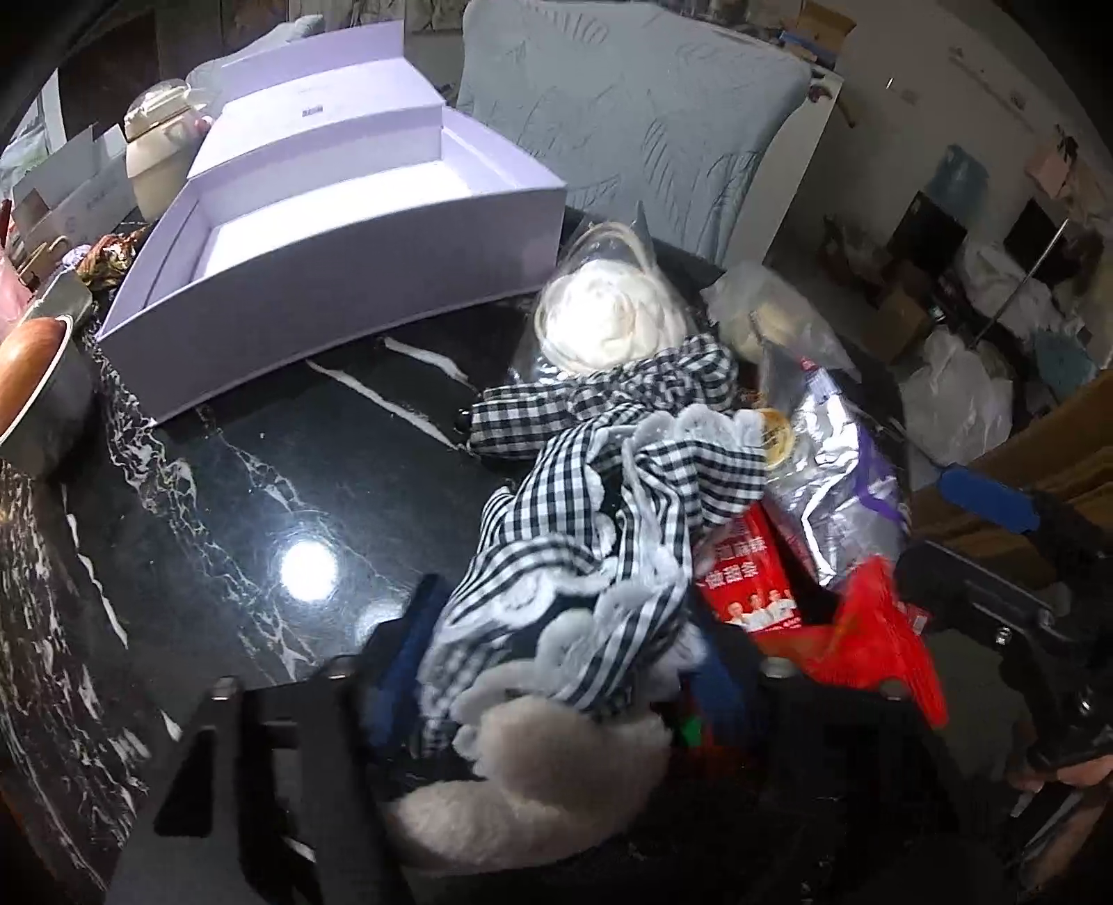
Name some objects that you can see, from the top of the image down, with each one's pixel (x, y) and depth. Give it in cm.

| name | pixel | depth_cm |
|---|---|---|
| clear plastic bag | [608, 303] | 16.9 |
| white plastic bag | [750, 304] | 15.3 |
| silver plastic bag | [835, 498] | 11.9 |
| red snack package | [747, 586] | 12.7 |
| red snack package | [871, 640] | 7.7 |

